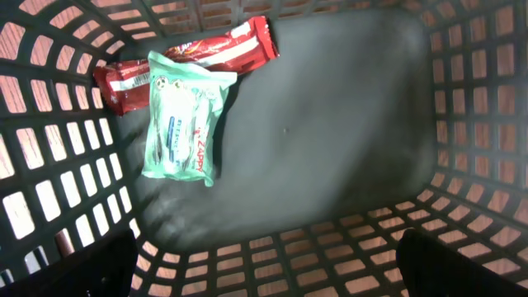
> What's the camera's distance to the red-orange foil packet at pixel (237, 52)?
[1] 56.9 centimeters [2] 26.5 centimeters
[2] 26.5 centimeters
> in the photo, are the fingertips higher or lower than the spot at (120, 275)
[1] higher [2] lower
[1] higher
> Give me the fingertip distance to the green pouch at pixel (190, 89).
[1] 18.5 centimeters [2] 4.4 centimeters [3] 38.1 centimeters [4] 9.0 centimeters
[1] 18.5 centimeters
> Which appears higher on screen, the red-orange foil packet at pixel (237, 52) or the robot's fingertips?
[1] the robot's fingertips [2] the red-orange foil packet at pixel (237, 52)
[2] the red-orange foil packet at pixel (237, 52)
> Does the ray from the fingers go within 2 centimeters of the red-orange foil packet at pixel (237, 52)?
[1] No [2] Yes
[1] No
